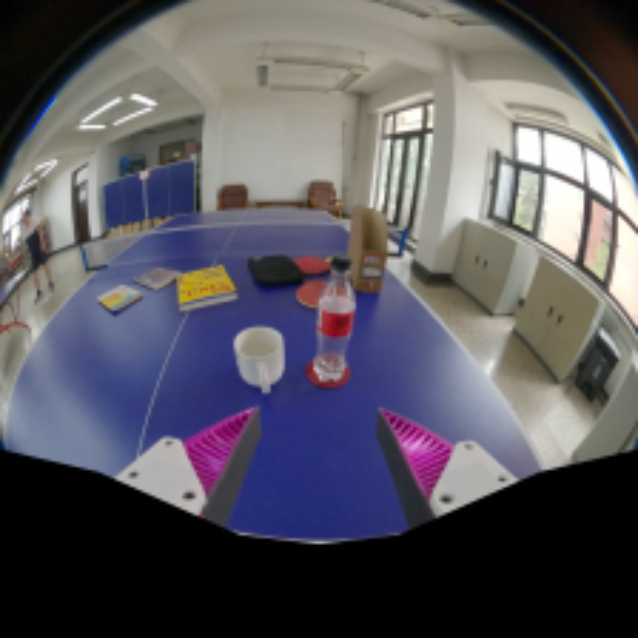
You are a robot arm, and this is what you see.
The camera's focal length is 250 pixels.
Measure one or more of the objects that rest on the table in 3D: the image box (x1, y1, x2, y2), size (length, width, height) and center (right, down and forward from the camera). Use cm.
1. white mug: [234, 328, 285, 393]; [10.5, 9.2, 9.0]; [-11.2, 8.4, 45.4] cm

